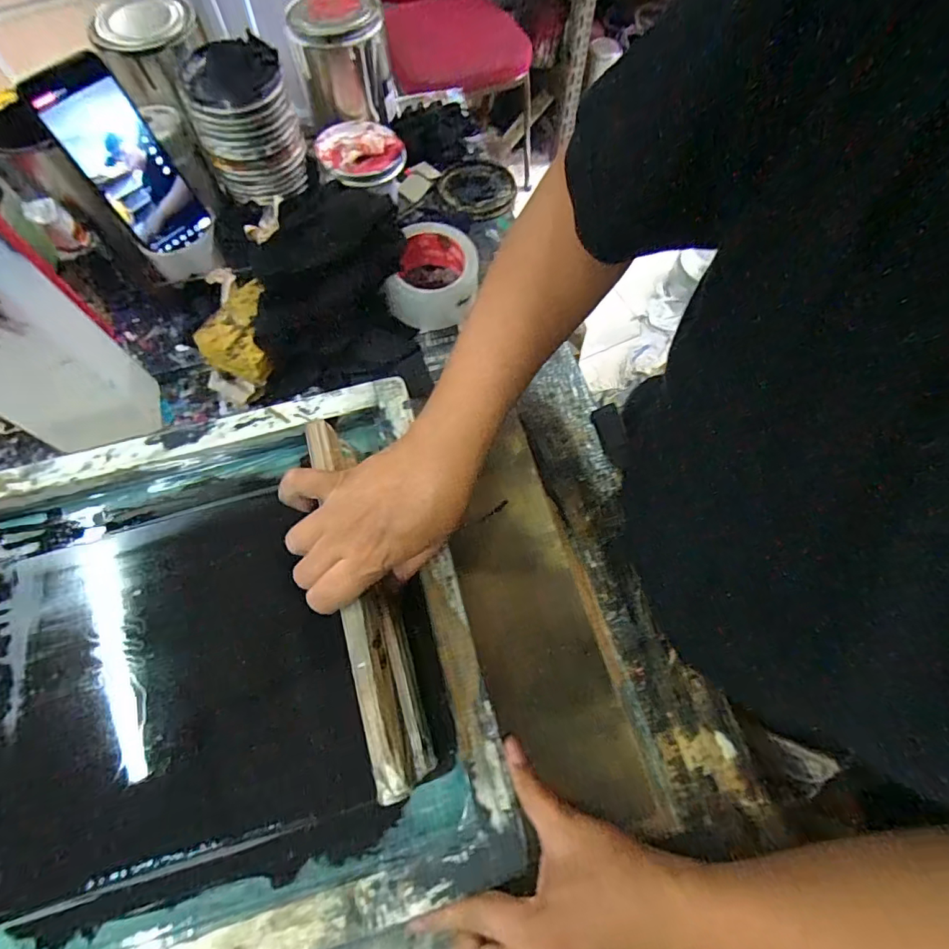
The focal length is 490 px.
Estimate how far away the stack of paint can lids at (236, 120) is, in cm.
53.5
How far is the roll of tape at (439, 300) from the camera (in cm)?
53.1
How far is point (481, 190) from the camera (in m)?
0.62
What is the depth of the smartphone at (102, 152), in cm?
46.8
